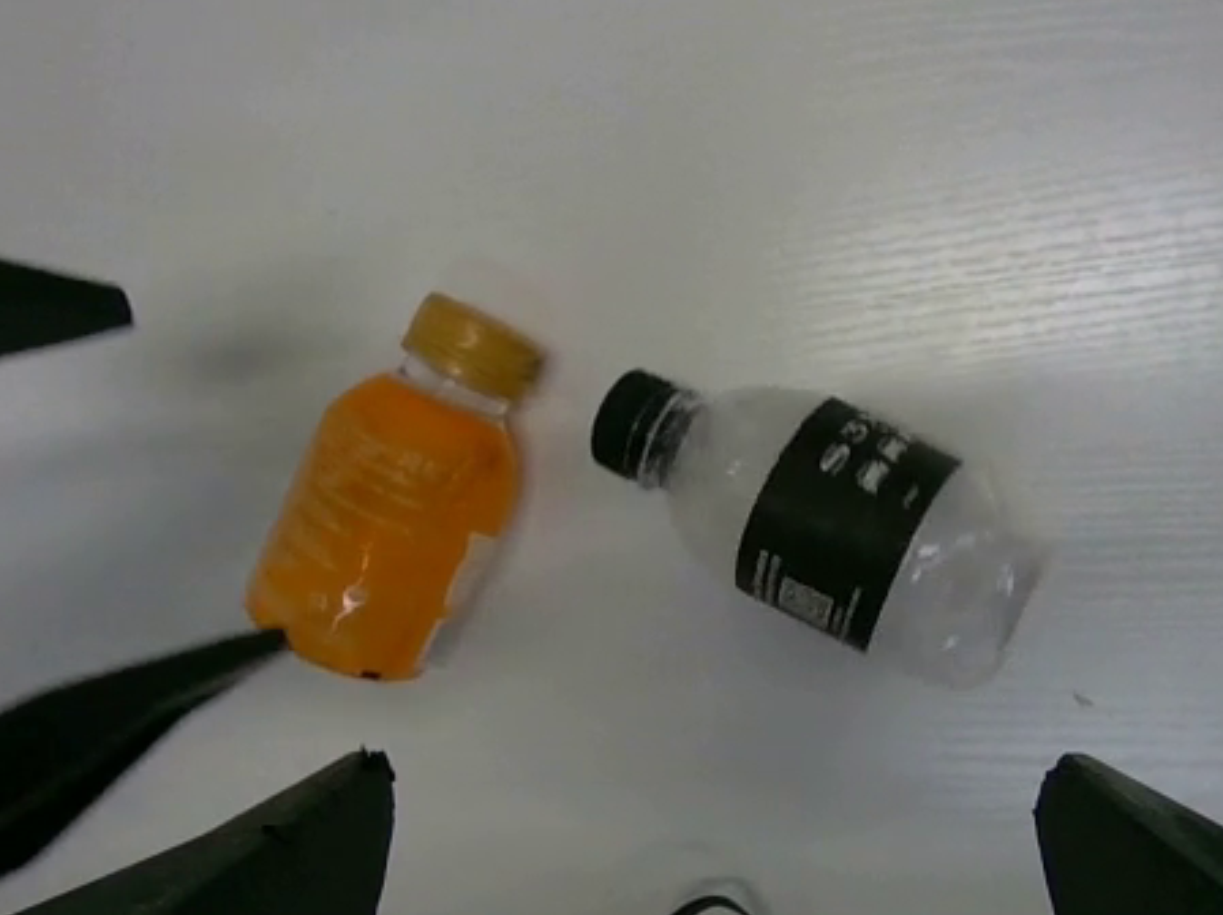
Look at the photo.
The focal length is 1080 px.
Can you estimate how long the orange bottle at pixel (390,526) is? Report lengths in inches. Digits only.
5
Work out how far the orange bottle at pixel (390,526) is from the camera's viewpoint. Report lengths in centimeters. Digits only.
32
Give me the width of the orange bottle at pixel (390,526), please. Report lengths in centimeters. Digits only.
6
